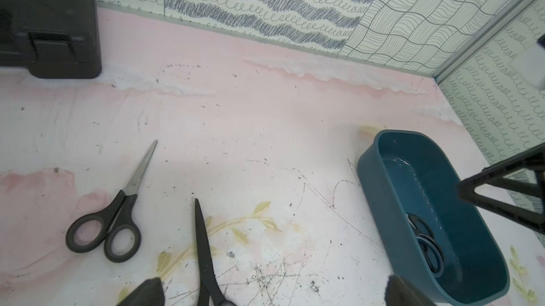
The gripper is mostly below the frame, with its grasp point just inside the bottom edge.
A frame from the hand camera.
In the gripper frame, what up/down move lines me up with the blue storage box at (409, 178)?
0.149 m down.
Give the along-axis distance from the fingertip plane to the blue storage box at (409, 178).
About 0.323 m.
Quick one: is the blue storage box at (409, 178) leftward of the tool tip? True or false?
False.
